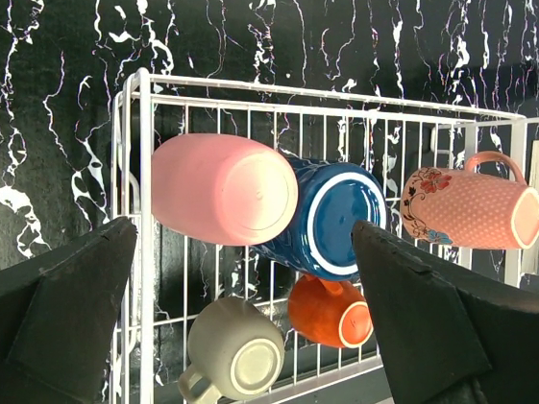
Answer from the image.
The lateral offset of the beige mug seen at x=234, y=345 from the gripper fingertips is 0.3 inches to the left.
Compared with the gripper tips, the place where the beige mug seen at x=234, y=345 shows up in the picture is lower.
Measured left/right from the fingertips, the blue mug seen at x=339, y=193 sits 2.4 inches to the right.
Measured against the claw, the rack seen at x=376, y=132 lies right.
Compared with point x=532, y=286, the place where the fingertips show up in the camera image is higher.
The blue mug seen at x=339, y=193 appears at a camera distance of 9.9 inches.
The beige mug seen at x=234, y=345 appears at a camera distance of 10.1 inches.
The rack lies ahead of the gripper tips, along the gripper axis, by 9.5 inches.
